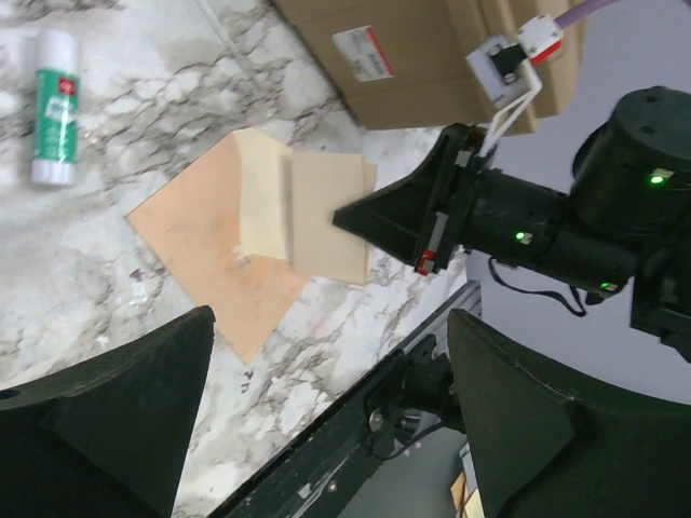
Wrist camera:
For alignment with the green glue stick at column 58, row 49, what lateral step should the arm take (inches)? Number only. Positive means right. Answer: -5.8
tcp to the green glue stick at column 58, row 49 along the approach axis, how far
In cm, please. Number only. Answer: 15.0
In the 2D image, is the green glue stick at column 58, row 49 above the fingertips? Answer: yes
